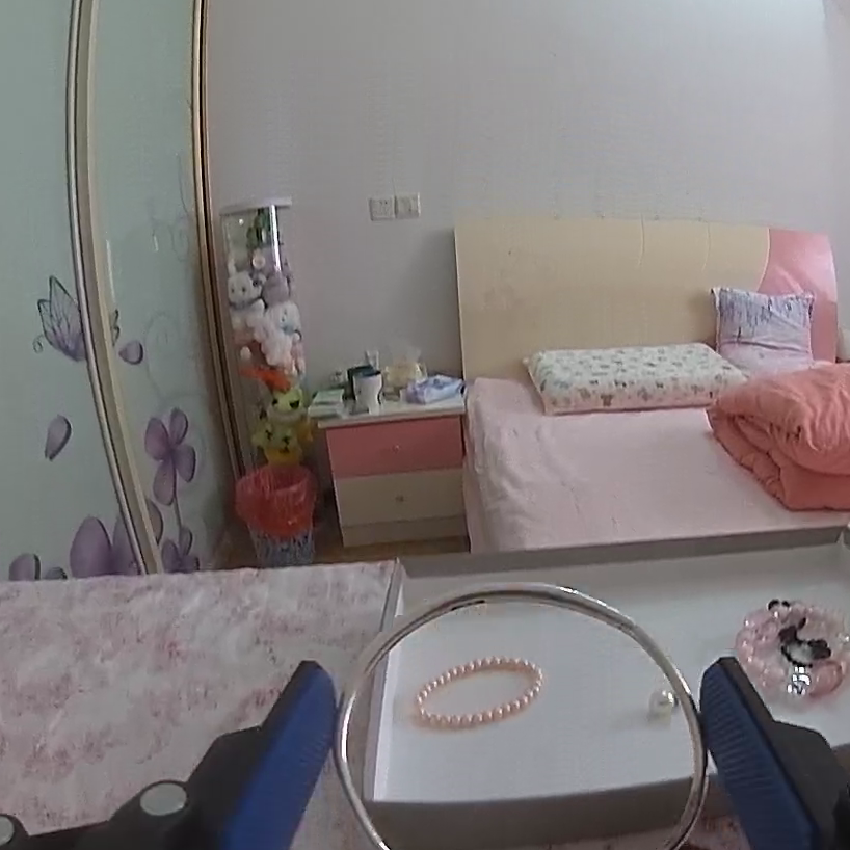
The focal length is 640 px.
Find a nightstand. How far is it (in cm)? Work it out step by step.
Position in the image: (398, 459)
Endpoints: (390, 401), (403, 540)
Span in pixels = √((403 − 390)² + (540 − 401)²) = 140 px
Actual span ≈ 46.7 cm
Distance from the camera = focal length × actual span ÷ span in pixels = 640 × 46.7 ÷ 140 = 213.5 cm
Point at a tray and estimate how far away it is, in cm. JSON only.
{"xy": [583, 765], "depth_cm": 28.6}
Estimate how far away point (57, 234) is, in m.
1.044
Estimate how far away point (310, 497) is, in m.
1.965
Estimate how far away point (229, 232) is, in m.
1.833
